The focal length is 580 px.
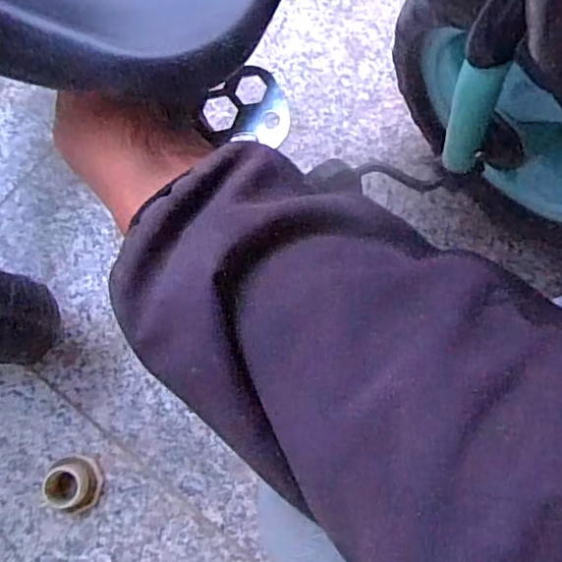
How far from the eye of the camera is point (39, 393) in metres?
0.491

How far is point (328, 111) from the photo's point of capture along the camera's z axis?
0.553 meters

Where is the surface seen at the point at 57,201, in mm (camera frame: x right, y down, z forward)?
(-205, -73, 532)

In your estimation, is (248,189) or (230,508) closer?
(248,189)

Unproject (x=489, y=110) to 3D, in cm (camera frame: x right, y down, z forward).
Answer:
(12.1, -9.9, 33.5)

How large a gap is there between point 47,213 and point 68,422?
0.189m

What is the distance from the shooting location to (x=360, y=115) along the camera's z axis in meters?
0.552

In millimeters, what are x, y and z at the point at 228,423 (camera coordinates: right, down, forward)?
(-19, 51, 206)

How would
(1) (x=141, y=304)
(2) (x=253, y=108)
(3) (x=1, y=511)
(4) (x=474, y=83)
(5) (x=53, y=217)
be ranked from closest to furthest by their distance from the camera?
(1) (x=141, y=304)
(2) (x=253, y=108)
(4) (x=474, y=83)
(3) (x=1, y=511)
(5) (x=53, y=217)

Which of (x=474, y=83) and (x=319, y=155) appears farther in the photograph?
(x=319, y=155)

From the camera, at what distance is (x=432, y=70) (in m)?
0.437

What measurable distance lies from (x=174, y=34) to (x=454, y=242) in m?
0.357

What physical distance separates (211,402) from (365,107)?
0.417 meters

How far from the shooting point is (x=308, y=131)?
1.796ft

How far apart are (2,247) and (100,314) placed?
0.111 m

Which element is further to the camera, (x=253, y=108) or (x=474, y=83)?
(x=474, y=83)

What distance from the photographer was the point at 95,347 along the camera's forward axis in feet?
1.641

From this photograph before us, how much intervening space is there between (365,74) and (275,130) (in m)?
0.324

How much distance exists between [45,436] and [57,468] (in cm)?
3.5

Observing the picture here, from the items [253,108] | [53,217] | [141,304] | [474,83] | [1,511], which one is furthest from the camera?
[53,217]

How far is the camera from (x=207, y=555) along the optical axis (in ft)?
1.516

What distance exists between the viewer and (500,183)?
49.3 cm

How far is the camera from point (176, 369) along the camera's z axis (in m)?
0.210
